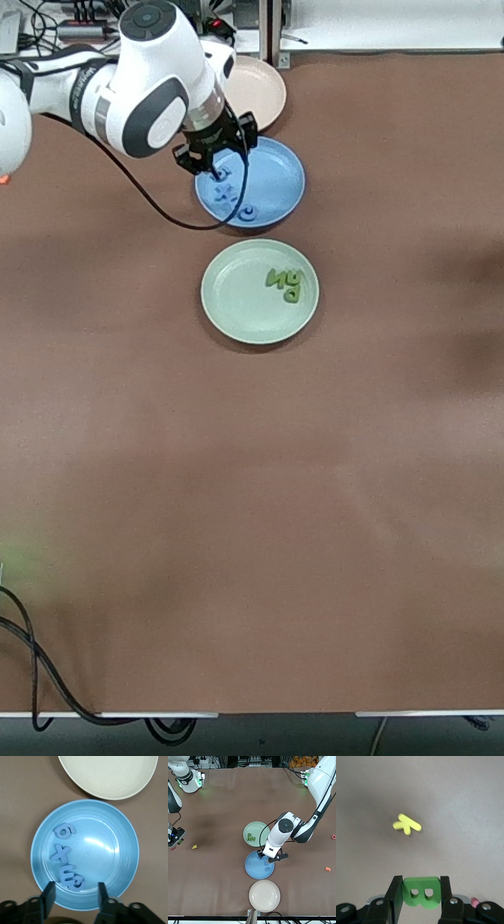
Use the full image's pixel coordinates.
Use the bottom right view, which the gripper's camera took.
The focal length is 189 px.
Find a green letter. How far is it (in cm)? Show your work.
Pixel: (420, 892)
Endpoints: (421, 877), (422, 906)
Span in pixels = sqrt((422 - 421)**2 + (906 - 877)**2) = 29 px
Physical span ~ 2.2 cm
Distance = focal length * physical span / span in pixels = 189 * 2.2 / 29 = 14.3 cm
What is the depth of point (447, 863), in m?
0.268
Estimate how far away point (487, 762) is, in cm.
25.6
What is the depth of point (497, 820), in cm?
26.5
